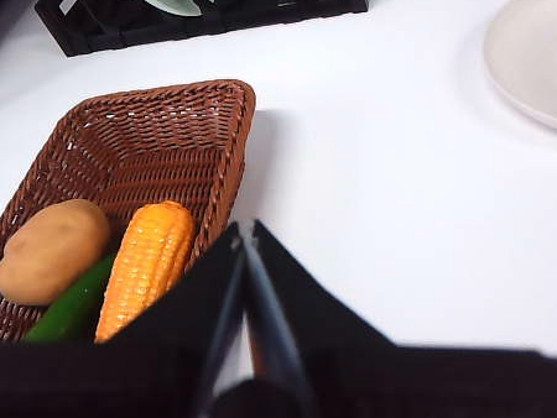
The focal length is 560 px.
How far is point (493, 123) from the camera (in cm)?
43.8
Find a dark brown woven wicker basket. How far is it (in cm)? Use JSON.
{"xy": [125, 151], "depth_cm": 53.6}
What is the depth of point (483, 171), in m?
0.410
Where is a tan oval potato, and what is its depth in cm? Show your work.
Location: (64, 238)
Opposite edges: (25, 223), (75, 279)
Apparent size = √((75 − 25)² + (279 − 223)²) = 75 px
Actual size ≈ 5.7 cm
Distance = focal length × actual size ÷ apparent size = 560 × 5.7 ÷ 75 = 42.6 cm
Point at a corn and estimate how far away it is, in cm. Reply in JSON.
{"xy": [152, 256], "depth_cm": 36.2}
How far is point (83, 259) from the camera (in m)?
0.407
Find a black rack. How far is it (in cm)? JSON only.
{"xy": [105, 19], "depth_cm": 73.0}
